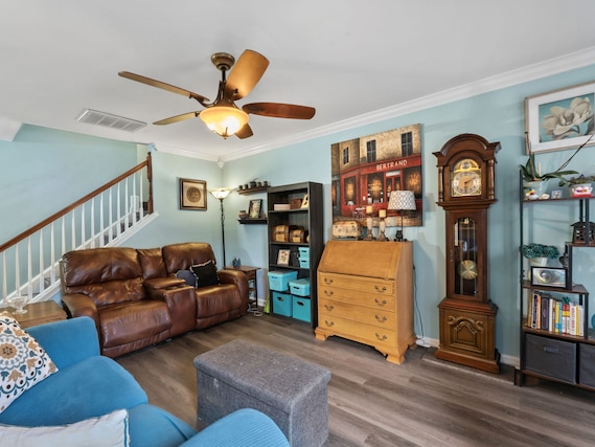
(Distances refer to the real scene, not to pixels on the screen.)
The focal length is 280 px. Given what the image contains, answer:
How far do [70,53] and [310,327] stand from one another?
11.3ft

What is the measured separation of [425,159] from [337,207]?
1130mm

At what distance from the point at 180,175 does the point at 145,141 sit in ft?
2.21

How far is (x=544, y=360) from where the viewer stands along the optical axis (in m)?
2.11

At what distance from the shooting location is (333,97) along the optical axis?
9.12 feet

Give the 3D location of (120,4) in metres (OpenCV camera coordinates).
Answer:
(-0.98, -1.21, 1.54)

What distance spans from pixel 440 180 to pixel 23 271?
5146 millimetres

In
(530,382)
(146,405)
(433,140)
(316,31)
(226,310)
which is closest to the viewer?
(146,405)

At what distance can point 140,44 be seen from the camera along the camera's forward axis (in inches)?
74.6

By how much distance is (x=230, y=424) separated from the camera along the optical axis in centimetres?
93

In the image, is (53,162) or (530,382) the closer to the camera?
(530,382)

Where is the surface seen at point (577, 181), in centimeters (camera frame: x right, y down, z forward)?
(202, -30, 209)

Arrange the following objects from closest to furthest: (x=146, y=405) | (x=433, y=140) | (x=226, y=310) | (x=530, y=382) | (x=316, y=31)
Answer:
1. (x=146, y=405)
2. (x=316, y=31)
3. (x=530, y=382)
4. (x=433, y=140)
5. (x=226, y=310)

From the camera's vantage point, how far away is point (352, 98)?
9.27ft

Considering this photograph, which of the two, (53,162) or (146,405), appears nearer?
(146,405)

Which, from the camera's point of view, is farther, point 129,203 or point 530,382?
point 129,203

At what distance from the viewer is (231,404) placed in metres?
1.65

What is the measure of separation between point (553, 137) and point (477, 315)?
1569 millimetres

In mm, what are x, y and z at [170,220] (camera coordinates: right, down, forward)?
(-1957, -49, 4330)

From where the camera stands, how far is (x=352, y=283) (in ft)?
9.50

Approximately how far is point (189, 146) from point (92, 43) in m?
2.49

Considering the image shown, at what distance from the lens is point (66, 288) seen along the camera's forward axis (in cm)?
293

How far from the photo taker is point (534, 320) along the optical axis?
2196mm
